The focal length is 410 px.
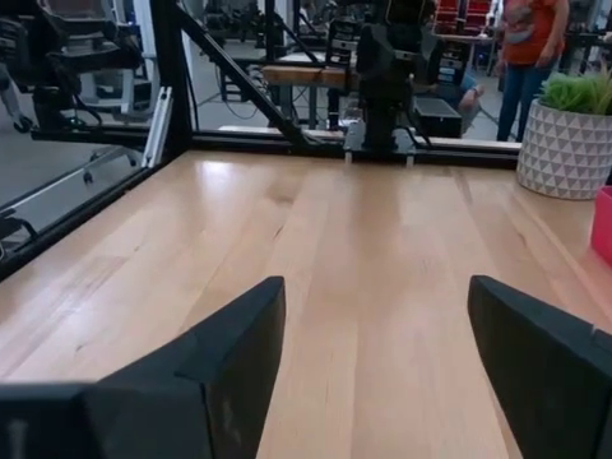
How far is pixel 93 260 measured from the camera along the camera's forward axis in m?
0.424

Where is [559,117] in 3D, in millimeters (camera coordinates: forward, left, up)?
(532, -346, 153)

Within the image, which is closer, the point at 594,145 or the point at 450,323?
the point at 450,323

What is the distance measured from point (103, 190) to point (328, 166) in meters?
0.326

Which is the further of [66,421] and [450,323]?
[450,323]

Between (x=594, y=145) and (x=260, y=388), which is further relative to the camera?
(x=594, y=145)

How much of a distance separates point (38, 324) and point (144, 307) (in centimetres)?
7.6

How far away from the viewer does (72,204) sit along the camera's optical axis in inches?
21.00

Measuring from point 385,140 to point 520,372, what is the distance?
25.95 inches

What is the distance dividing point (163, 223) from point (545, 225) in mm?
465

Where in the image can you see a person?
(527, 46)

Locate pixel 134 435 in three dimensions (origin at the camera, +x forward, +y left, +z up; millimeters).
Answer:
(46, 18, -22)

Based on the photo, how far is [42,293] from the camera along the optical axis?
375mm

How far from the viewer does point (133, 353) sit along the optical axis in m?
0.309

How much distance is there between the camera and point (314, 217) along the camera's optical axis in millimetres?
510

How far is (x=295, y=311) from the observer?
1.145ft

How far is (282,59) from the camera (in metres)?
2.033

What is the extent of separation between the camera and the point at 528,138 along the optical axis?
1.931 feet
